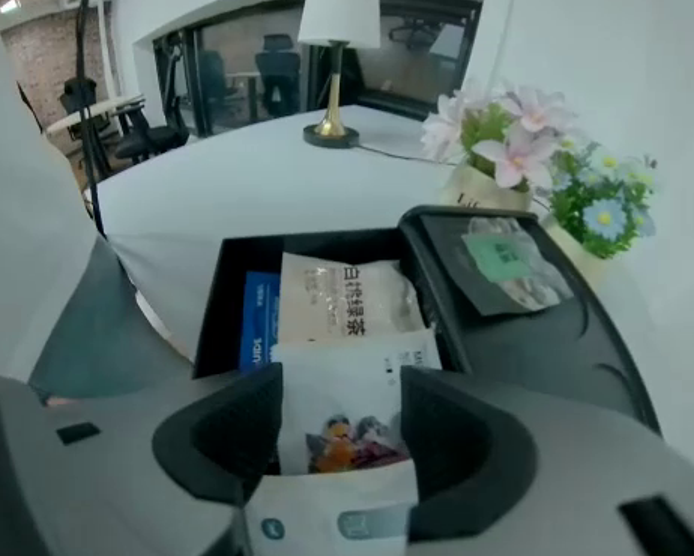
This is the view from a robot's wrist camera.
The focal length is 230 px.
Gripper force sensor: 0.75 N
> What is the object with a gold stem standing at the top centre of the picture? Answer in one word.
Lamp
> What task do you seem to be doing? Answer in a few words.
Handling packets at an open box
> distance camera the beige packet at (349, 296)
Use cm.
14.6 centimetres or so.
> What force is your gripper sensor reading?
My gripper force sensor reads 0.75 N.
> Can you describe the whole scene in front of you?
Your gripper is over an open black box on a white table, with several packets in and around it. A lamp stands at the back of the table and two pots of flowers are on the right. Behind the table there are office chairs and dark-framed windows.
